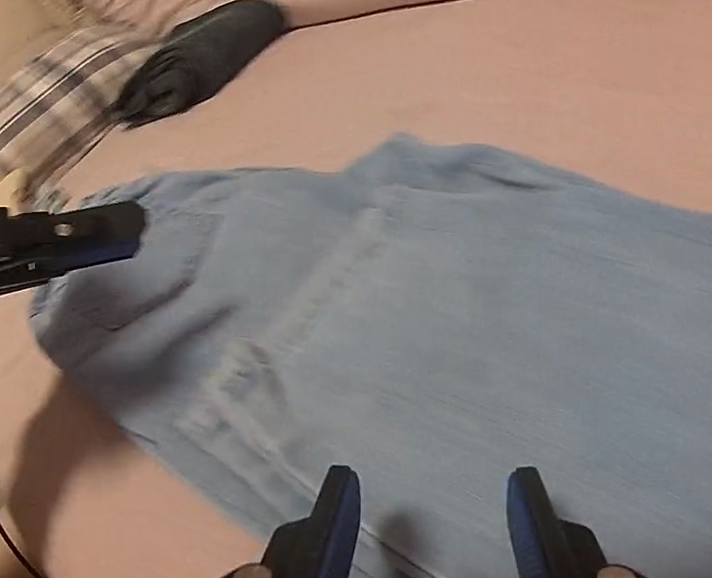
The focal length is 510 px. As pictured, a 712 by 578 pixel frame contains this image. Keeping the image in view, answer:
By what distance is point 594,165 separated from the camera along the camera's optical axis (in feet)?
0.89

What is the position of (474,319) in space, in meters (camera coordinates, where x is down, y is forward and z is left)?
(0.013, 0.212, -0.050)

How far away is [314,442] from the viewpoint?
203mm

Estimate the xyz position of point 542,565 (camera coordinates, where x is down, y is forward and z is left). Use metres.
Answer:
(0.050, 0.079, -0.033)

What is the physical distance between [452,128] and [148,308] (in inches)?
9.43

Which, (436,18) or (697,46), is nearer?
(697,46)

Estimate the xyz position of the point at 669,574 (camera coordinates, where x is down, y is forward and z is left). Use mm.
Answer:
(85, 116, -92)

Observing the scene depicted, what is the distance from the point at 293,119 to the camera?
469 mm

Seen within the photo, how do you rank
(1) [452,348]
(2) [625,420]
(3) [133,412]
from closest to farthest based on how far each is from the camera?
(2) [625,420] → (1) [452,348] → (3) [133,412]

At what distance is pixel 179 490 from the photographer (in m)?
0.22

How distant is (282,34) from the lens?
69.2 cm

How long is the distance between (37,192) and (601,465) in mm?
845

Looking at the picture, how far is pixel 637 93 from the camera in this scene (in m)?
0.31

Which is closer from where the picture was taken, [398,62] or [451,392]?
[451,392]

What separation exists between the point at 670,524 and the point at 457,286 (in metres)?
0.14

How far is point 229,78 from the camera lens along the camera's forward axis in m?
0.63

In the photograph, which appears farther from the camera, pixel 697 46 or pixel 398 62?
pixel 398 62

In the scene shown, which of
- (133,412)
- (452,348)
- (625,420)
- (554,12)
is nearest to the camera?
(625,420)

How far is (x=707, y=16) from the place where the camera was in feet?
1.17

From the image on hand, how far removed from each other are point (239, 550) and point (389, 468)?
7.2 cm

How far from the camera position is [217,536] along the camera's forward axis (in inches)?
7.66

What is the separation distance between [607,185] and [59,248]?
277 mm

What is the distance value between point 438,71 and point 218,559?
0.41 metres
